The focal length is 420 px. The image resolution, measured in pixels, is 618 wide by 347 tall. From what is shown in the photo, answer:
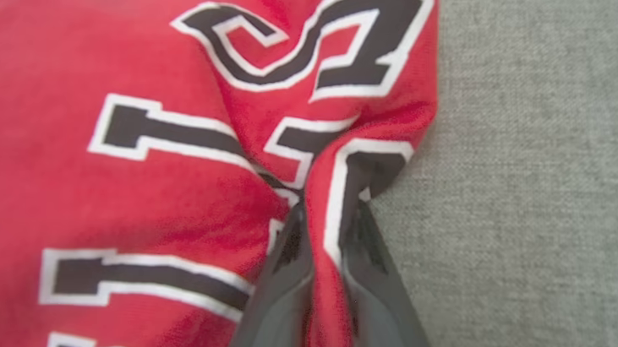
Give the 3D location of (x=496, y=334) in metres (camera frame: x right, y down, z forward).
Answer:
(0.037, 0.032, 0.078)

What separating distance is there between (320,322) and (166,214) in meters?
0.039

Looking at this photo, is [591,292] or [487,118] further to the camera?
[487,118]

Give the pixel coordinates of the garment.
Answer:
[15,186]

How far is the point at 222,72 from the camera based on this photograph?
105mm

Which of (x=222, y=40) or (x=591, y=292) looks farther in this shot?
(x=222, y=40)

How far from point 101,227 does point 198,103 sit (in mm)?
33

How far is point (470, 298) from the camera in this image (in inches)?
3.24

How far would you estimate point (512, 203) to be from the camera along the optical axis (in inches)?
3.52

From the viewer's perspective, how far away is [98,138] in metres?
0.093

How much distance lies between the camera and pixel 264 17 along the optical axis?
0.117 metres

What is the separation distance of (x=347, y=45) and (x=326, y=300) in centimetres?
5.5

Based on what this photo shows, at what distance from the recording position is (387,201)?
3.84 inches

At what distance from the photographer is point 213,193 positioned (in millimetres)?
90

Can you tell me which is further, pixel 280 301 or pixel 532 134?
pixel 532 134

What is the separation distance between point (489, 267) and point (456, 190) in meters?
0.019

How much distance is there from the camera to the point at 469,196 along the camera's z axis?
0.093 m

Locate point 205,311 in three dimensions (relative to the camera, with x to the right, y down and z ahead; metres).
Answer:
(-0.020, 0.027, 0.082)
